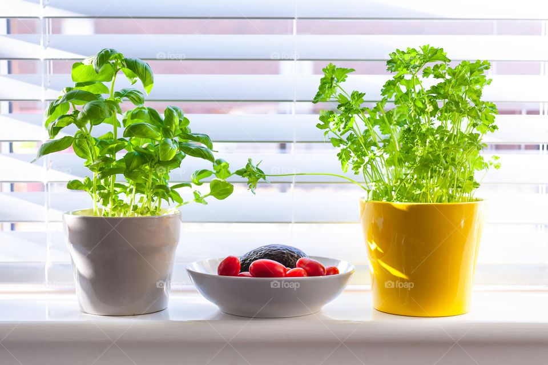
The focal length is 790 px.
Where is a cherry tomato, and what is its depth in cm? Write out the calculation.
Location: (267, 269)
Edges: (249, 267), (285, 270)
Size in the image = sqrt((285 - 249)^2 + (270 - 267)^2) = 36 px
Physical size ≈ 3.8 cm
Depth = focal length * physical size / size in the image = 790 * 3.8 / 36 = 83.4 cm
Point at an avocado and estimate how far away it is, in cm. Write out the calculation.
Location: (272, 254)
Edges: (240, 259), (305, 253)
Size in the image = sqrt((305 - 240)^2 + (259 - 253)^2) = 65 px
Physical size ≈ 7.4 cm
Depth = focal length * physical size / size in the image = 790 * 7.4 / 65 = 89.9 cm
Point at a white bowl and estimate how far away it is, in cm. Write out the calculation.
Location: (269, 290)
Edges: (194, 285), (342, 290)
Size in the image = sqrt((342 - 194)^2 + (290 - 285)^2) = 148 px
Physical size ≈ 15.7 cm
Depth = focal length * physical size / size in the image = 790 * 15.7 / 148 = 83.8 cm
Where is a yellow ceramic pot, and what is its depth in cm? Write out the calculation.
Location: (422, 256)
Edges: (406, 203), (439, 315)
Size in the image = sqrt((439 - 406)^2 + (315 - 203)^2) = 117 px
Physical size ≈ 12.6 cm
Depth = focal length * physical size / size in the image = 790 * 12.6 / 117 = 85.1 cm
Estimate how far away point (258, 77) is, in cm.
98.1
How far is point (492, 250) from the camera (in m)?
0.991
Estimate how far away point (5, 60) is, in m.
0.979
